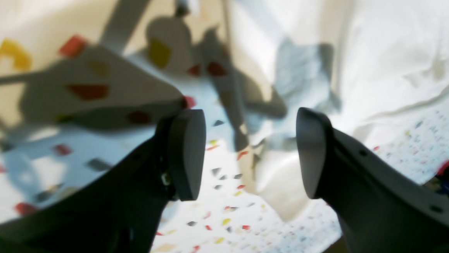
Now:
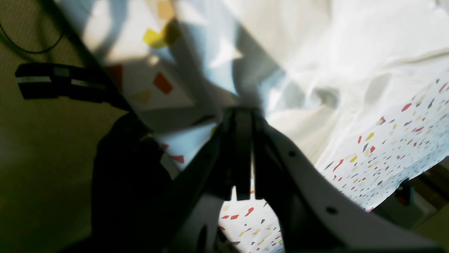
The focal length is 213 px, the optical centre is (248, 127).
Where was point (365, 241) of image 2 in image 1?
on the gripper
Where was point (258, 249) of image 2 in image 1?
out of view
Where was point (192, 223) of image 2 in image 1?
on the gripper
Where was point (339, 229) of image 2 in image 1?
on the gripper
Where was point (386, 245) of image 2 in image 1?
on the gripper
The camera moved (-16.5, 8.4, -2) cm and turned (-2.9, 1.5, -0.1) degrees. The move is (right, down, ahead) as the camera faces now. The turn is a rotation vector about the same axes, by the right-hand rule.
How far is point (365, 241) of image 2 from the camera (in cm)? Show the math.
Match in image 1: it moves with the camera, so can't triangulate
Depth ≈ 4.9 cm
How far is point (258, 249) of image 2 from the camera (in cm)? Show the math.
Match in image 1: out of view, so can't triangulate
Depth ≈ 32.2 cm
